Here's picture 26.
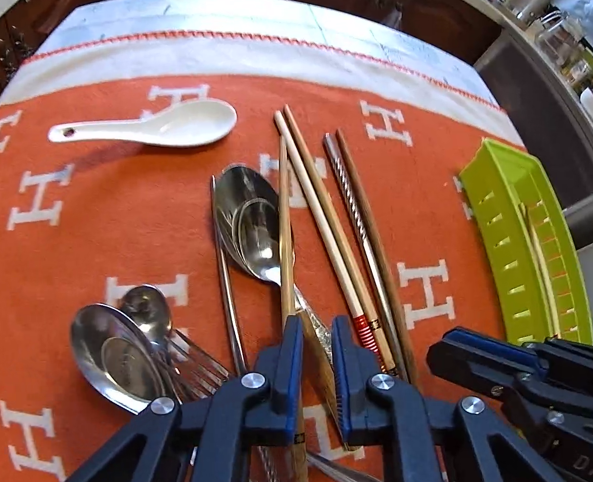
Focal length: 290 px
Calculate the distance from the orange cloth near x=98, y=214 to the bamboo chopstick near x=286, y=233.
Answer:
4.4 in.
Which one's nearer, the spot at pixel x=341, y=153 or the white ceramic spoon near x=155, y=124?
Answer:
The white ceramic spoon near x=155, y=124.
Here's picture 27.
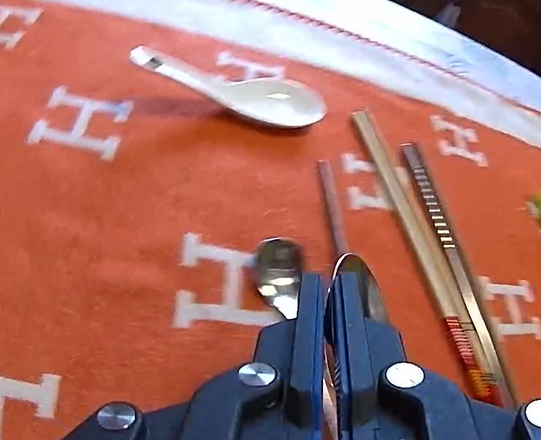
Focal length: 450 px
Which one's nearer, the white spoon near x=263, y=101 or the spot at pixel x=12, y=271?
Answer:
The spot at pixel x=12, y=271.
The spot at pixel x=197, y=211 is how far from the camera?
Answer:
8.2 in.
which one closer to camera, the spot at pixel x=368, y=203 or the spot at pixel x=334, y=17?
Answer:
The spot at pixel x=368, y=203.
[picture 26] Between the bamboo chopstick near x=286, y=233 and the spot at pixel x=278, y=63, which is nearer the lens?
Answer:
The bamboo chopstick near x=286, y=233.
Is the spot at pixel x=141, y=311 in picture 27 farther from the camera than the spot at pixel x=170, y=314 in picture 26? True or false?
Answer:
True.
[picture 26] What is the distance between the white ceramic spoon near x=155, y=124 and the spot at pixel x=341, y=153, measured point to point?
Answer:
5.2 in.
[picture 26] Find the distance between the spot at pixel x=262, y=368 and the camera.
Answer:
3.5 in.
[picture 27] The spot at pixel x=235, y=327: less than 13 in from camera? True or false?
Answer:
True.
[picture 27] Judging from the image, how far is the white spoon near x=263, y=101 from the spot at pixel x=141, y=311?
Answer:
5.8 in.
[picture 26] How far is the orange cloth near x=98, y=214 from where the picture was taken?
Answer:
5.6 in.
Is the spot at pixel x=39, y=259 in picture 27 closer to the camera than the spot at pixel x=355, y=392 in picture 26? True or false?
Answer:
False.
